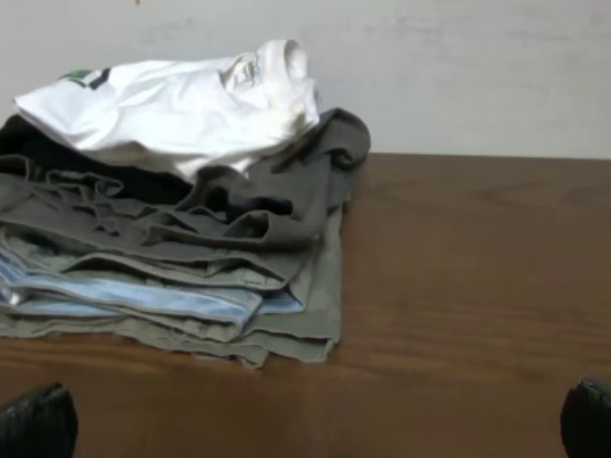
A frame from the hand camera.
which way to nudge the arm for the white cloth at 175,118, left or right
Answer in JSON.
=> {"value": "left"}
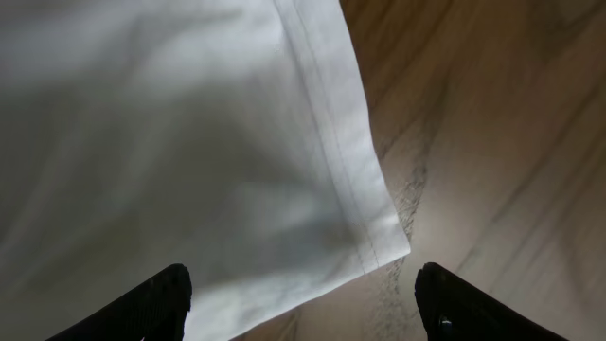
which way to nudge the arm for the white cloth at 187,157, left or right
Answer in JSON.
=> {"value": "left"}
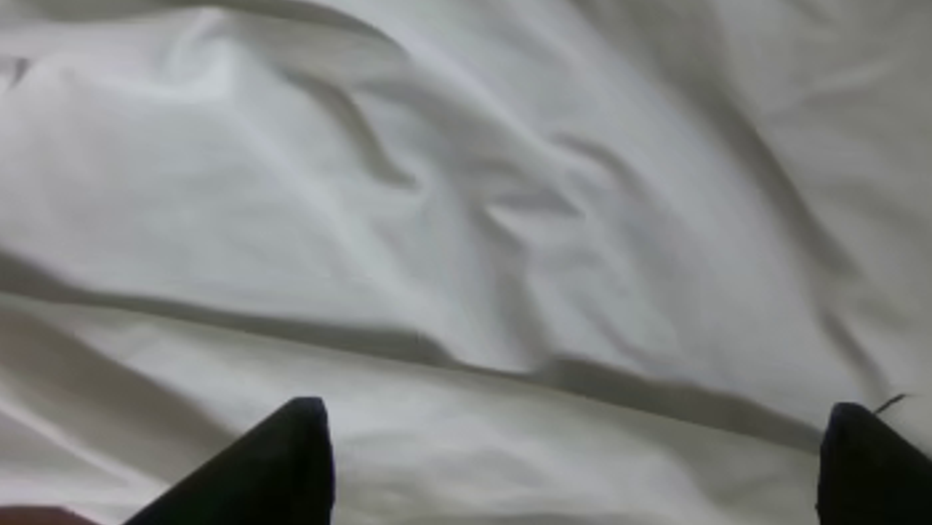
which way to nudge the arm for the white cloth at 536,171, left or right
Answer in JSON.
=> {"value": "left"}
